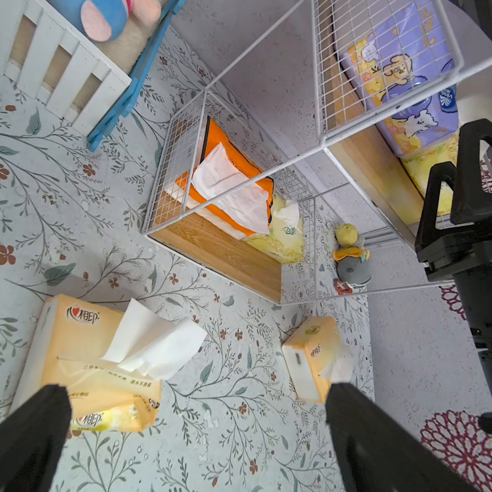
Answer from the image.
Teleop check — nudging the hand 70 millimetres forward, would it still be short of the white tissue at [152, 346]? yes
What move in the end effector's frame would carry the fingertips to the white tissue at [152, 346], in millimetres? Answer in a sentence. Go 45 millimetres to the left, 102 millimetres down and 117 millimetres forward.
